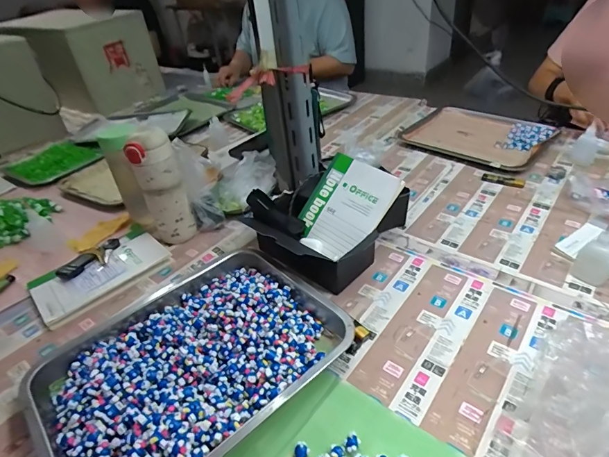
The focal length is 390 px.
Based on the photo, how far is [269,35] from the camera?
0.59 m

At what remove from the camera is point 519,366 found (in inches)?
18.59

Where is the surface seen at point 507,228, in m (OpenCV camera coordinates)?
(0.357, -0.001, 0.691)

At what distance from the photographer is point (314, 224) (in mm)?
673

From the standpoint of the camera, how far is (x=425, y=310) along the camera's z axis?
55.8 cm

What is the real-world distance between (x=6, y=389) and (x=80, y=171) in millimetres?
773

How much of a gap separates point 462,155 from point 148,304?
2.439 feet

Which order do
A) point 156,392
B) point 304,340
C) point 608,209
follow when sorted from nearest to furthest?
1. point 156,392
2. point 304,340
3. point 608,209

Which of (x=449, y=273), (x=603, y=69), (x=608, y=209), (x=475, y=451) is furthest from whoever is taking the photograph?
(x=603, y=69)

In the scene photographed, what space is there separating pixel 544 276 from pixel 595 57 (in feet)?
2.59

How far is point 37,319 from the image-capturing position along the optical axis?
0.61m

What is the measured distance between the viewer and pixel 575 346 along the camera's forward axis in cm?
38.8

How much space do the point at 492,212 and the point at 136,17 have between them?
4.316 feet

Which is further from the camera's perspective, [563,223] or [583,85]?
[583,85]

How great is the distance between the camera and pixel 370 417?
443mm

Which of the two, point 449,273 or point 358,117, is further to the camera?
point 358,117

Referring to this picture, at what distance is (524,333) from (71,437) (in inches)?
21.71

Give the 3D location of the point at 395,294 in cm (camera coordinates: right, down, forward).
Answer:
(13.8, 9.9, 59.2)

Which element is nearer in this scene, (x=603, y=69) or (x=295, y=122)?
(x=295, y=122)

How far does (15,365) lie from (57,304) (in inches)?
4.36

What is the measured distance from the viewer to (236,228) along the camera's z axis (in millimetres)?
735

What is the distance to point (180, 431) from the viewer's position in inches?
15.43

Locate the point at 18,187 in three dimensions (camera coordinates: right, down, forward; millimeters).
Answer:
(-781, -113, 1071)
